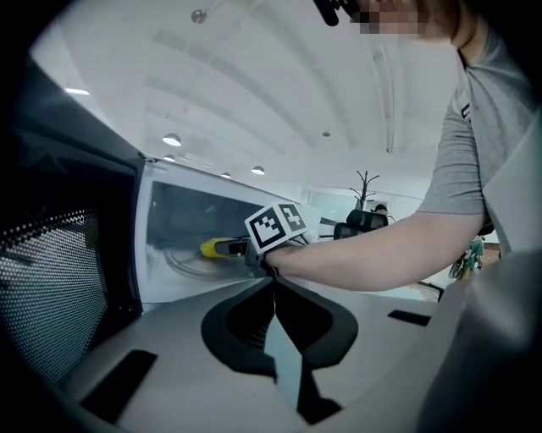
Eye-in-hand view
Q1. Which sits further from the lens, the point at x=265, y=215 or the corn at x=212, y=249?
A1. the corn at x=212, y=249

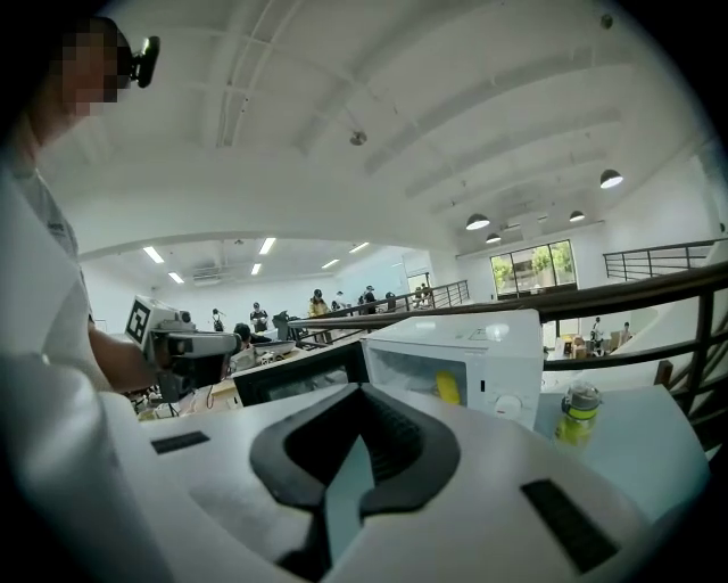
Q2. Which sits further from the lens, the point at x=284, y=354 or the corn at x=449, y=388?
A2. the point at x=284, y=354

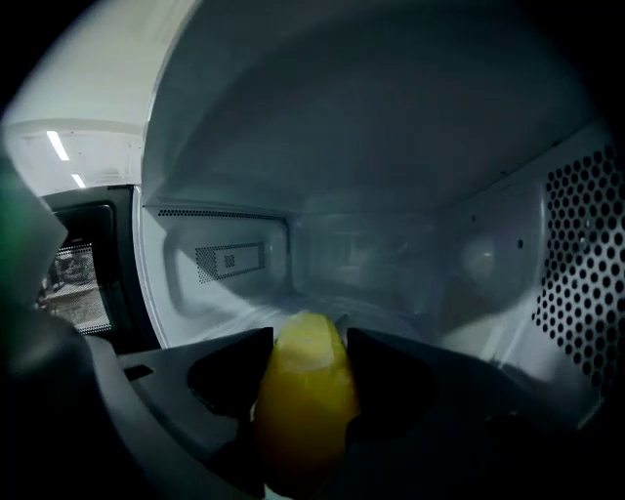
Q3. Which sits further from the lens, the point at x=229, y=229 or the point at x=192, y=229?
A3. the point at x=229, y=229

